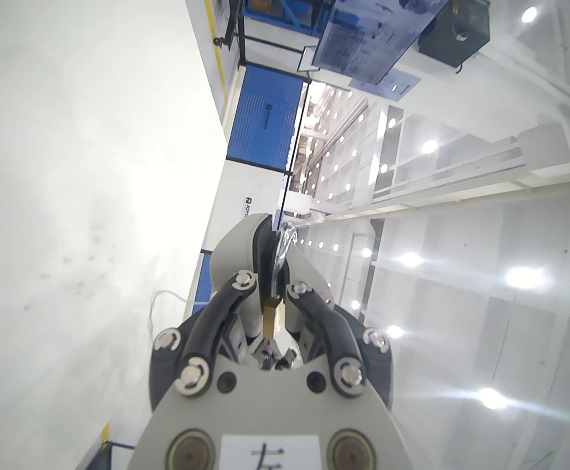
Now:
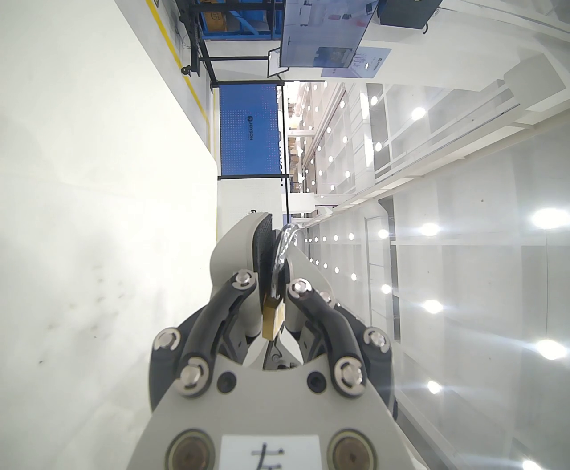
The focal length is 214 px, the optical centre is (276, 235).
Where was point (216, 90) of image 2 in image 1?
[243, 69]
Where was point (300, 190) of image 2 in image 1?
[299, 190]
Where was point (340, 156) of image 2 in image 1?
[345, 167]
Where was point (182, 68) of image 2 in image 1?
[215, 39]
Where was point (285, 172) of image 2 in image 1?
[289, 168]
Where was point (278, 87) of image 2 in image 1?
[305, 84]
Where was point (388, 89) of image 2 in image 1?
[407, 116]
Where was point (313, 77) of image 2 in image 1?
[341, 84]
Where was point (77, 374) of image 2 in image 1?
[56, 325]
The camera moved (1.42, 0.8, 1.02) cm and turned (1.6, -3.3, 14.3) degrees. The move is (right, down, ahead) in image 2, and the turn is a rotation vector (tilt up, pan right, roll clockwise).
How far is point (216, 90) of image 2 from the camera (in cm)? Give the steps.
Match in image 1: (243, 69)
Lens distortion: too large to triangulate
Depth ≈ 316.5 cm
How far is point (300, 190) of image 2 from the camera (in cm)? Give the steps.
Match in image 1: (299, 190)
Lens distortion: small
With the camera's turn undone = (299, 190) rotated by (-1.6, 3.3, -14.3) degrees = (300, 190)
Parallax in x = 300 − 300 = 0 px, too small to triangulate
Depth ≈ 625.1 cm
